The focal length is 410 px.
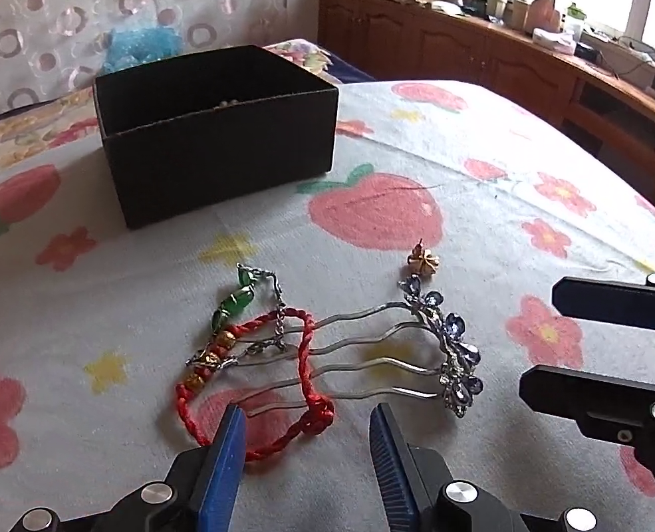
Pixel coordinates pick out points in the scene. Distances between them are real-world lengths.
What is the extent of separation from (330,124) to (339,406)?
0.156 m

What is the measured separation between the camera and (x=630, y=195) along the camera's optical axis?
0.971 ft

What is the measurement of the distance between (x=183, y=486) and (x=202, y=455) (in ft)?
0.046

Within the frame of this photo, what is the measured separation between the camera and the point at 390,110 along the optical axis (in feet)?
1.111

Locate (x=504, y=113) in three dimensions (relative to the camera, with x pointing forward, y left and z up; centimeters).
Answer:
(37.9, -18.4, 16.3)

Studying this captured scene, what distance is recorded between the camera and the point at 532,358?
16.0 centimetres

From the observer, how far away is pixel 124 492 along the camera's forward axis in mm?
107

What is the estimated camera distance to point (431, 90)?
0.398 m

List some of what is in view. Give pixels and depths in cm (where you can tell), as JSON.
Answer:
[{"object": "small gold flower earring", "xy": [423, 262], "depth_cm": 19.0}, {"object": "cluttered wooden cabinet", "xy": [510, 54], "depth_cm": 118.9}, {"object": "open black box", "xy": [217, 134], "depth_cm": 19.2}, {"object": "green bead chain", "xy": [237, 300]}, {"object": "red braided bracelet", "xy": [257, 427]}]

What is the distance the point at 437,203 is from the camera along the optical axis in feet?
0.780

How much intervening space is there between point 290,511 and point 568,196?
0.285m

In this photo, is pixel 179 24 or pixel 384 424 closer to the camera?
pixel 384 424

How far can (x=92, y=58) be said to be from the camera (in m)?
1.537

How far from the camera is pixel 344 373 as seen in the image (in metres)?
0.149

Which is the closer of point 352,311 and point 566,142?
point 352,311

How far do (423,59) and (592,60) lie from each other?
2.316 feet

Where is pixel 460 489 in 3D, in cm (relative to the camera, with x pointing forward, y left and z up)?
(7.2, -2.8, -4.5)

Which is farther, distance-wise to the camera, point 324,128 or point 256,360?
point 324,128
